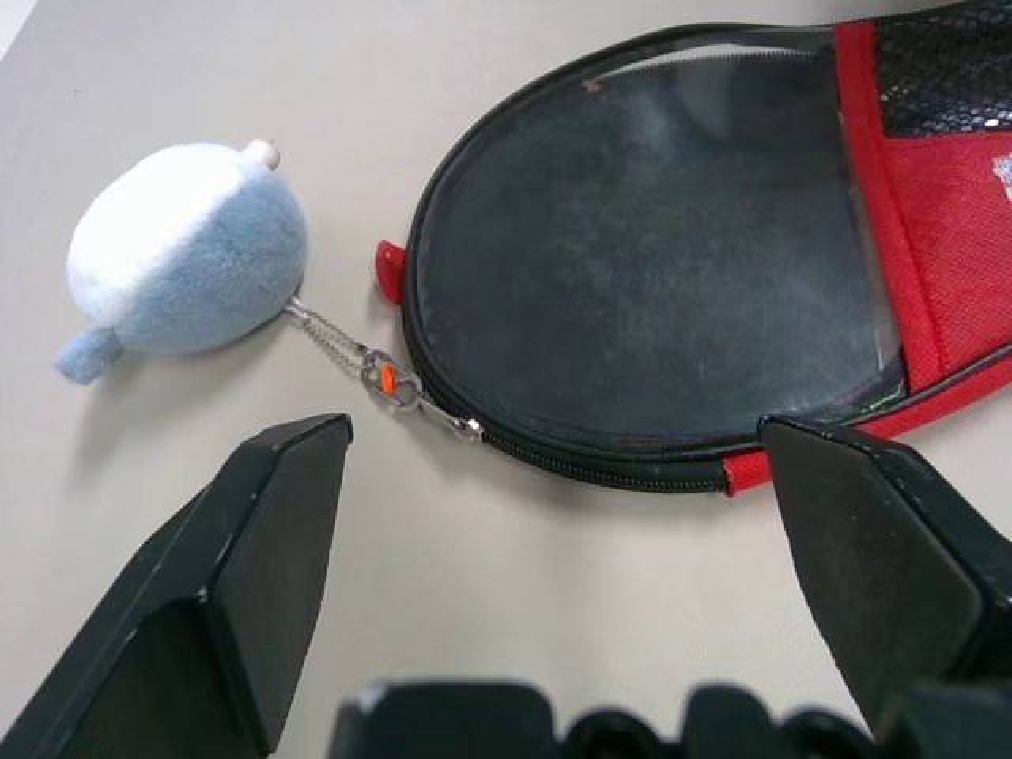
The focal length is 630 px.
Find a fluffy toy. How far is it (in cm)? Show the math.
Location: (188, 253)
Edges: (69, 281), (304, 218)
Size in pixels = sqrt((304 - 69)^2 + (281 - 218)^2) = 243 px
Actual size: about 7.5 cm
Distance from the camera = focal length * actual size / size in pixels = 630 * 7.5 / 243 = 19.4 cm
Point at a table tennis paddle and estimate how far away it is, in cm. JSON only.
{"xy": [664, 269], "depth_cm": 19.4}
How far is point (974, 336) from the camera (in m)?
0.157
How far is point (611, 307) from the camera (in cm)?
19.1
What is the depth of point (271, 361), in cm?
21.9
